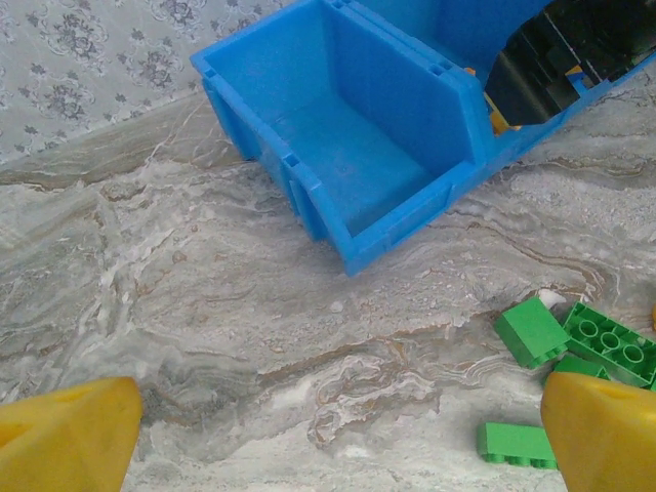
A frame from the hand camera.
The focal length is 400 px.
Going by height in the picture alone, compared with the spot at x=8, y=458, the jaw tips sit higher.
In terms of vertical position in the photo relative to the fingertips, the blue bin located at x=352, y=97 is further up.
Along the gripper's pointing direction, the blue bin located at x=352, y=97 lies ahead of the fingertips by 16.2 inches.
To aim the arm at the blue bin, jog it 0.6 inches right and 1.1 inches up.
